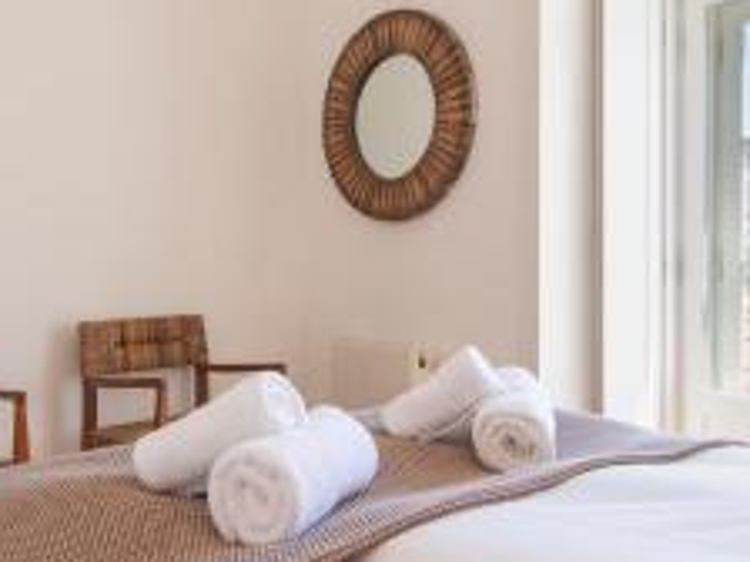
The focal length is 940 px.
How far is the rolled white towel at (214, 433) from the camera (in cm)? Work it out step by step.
Edges: (141, 481), (297, 388)
Physical span ≈ 25.0 cm
Span in pixels = √((297 − 141)² + (481 − 388)²) = 182 px
Distance from the camera = focal length × physical span ÷ span in pixels = 940 × 25.0 ÷ 182 = 129.1 cm
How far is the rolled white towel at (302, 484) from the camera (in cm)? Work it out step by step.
Edges: (210, 518), (374, 439)
Physical span ≈ 21.9 cm
Span in pixels = √((374 − 210)² + (518 − 439)²) = 182 px
Distance from the camera = focal length × physical span ÷ span in pixels = 940 × 21.9 ÷ 182 = 113.1 cm
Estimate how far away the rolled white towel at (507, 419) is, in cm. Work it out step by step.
Edges: (510, 366), (510, 471)
Physical span ≈ 17.3 cm
Span in pixels = 471 − 366 = 105 px
Distance from the camera = focal length × physical span ÷ span in pixels = 940 × 17.3 ÷ 105 = 154.9 cm
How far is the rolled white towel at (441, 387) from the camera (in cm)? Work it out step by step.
Edges: (393, 436), (491, 362)
Physical span ≈ 21.7 cm
Span in pixels = √((491 − 393)² + (436 − 362)²) = 123 px
Distance from the camera = focal length × physical span ÷ span in pixels = 940 × 21.7 ÷ 123 = 165.8 cm
